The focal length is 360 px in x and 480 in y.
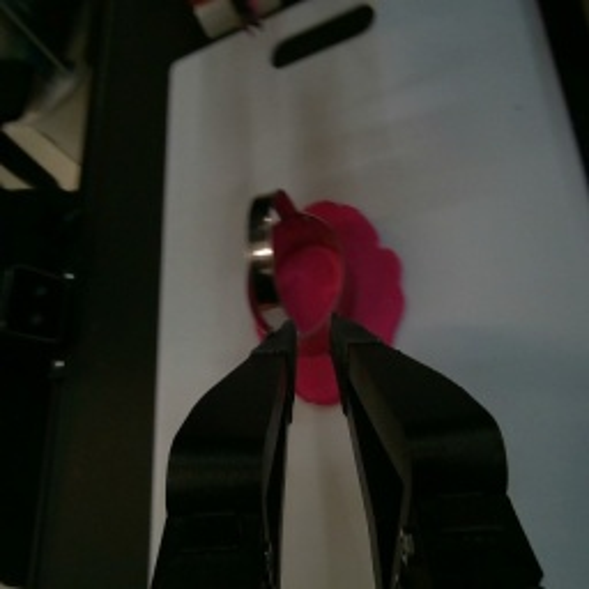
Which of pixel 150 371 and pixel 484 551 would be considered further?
pixel 150 371

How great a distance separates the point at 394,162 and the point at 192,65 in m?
0.221

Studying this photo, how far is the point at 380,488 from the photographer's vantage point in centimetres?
10.5

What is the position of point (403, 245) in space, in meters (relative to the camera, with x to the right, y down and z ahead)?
(0.069, -0.023, 0.223)

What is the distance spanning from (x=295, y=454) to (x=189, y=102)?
25.7 centimetres

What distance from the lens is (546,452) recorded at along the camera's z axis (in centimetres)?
17.0

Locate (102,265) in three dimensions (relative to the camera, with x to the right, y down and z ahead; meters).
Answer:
(-0.173, -0.020, 0.326)

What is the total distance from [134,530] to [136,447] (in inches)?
1.64

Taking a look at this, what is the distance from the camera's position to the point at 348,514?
19.9 centimetres

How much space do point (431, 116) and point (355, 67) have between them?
6.8 centimetres

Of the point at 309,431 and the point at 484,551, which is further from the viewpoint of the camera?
the point at 309,431

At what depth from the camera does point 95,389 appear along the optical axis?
29.3 centimetres

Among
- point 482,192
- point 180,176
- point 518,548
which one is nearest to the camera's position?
point 518,548

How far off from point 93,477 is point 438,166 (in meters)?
0.298

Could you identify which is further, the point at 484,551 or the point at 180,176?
the point at 180,176

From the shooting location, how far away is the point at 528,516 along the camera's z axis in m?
0.167

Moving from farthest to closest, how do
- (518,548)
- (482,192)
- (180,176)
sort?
1. (180,176)
2. (482,192)
3. (518,548)

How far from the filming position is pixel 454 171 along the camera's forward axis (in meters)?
0.221

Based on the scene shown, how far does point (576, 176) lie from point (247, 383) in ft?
0.668

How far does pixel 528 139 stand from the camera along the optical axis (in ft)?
0.682

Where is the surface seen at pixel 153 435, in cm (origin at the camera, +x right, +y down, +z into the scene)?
(-10.1, 7.7, 26.0)

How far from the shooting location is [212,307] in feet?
0.876

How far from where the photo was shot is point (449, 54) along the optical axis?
0.792 ft
